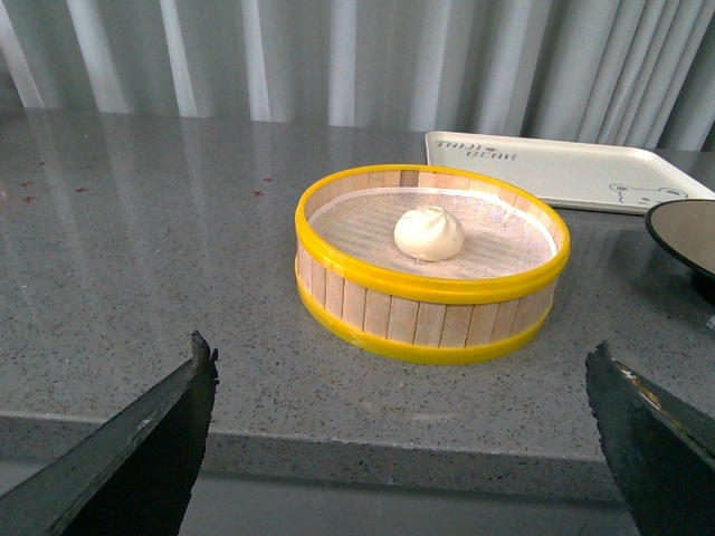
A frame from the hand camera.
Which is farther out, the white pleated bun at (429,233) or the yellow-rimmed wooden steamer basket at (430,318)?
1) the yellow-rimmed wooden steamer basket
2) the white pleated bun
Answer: 2)
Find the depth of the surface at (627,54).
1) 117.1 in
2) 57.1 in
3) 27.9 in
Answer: 3)
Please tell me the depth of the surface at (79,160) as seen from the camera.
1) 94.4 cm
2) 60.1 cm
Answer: 2)
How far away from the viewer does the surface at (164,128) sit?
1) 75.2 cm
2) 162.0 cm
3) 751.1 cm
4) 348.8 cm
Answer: 1)
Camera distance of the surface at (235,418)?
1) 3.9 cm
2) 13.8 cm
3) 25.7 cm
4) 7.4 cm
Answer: 3)
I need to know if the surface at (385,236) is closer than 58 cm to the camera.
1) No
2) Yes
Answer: 2)
